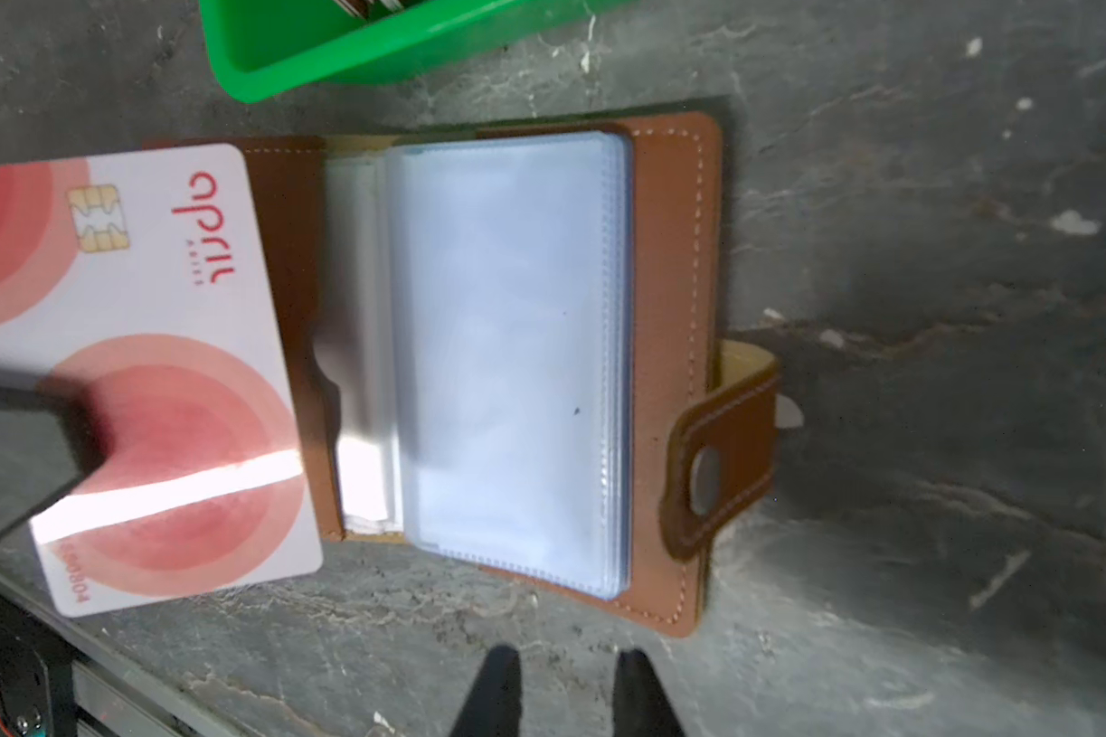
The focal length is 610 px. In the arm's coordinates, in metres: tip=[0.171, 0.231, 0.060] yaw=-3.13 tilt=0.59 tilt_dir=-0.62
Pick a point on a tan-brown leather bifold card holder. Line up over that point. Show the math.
Tan-brown leather bifold card holder: pixel (674, 375)
Spot straight below the gripper: (660, 548)
Offset right in the picture ≈ 0.002 m
Offset up in the picture ≈ 0.037 m
Picture right, in the arm's axes = (cos(yaw), sin(yaw)) = (cos(-3.13), sin(-3.13)) = (-1.000, -0.012)
Picture up, in the arm's axes = (-sin(yaw), cos(yaw)) = (0.012, -1.000)
Move = offset right * picture right + offset up * picture up = 0.002 * (-1.000, -0.012) + 0.037 * (0.012, -1.000) = (-0.002, -0.037) m
Target = tip + move = (0.171, 0.231) + (-0.002, -0.037) = (0.169, 0.194) m
Length of the move = sqrt((-0.002)^2 + (-0.037)^2) = 0.037 m
Lined up before the move (within 0.02 m)? 0.037 >= 0.02, so no
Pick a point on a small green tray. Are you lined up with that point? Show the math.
Small green tray: pixel (276, 43)
Spot straight below the gripper: (660, 548)
Offset right in the picture ≈ -0.078 m
Offset up in the picture ≈ 0.103 m
Picture right, in the arm's axes = (cos(yaw), sin(yaw)) = (cos(-3.13), sin(-3.13)) = (-1.000, -0.012)
Picture up, in the arm's axes = (-sin(yaw), cos(yaw)) = (0.012, -1.000)
Move = offset right * picture right + offset up * picture up = -0.078 * (-1.000, -0.012) + 0.103 * (0.012, -1.000) = (0.079, -0.102) m
Target = tip + move = (0.171, 0.231) + (0.079, -0.102) = (0.250, 0.129) m
Length of the move = sqrt(0.079^2 + (-0.102)^2) = 0.129 m
Lined up (within 0.02 m)? 0.129 >= 0.02, so no
